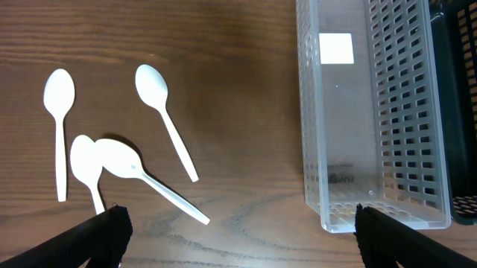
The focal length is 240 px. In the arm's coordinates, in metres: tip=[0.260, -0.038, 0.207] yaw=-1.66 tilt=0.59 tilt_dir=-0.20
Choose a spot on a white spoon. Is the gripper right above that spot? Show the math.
White spoon: pixel (86, 167)
Spot straight below the gripper: (225, 182)
Offset right in the image ~ -0.173 m
Offset up in the image ~ 0.016 m
Image right, in the arm's axes = (cos(yaw), sin(yaw)) = (cos(-1.66), sin(-1.66)) = (-0.089, -0.996)
Image up, in the arm's axes = (-sin(yaw), cos(yaw)) = (0.996, -0.089)
Move = offset right * image right + offset up * image up = -0.173 * (-0.089, -0.996) + 0.016 * (0.996, -0.089) = (0.031, 0.171) m
Target = tip + move = (0.260, -0.038) + (0.031, 0.171) = (0.291, 0.133) m
Distance to move = sqrt(0.031**2 + 0.171**2) = 0.174 m
Lined up (within 0.02 m)? 0.174 >= 0.02, so no
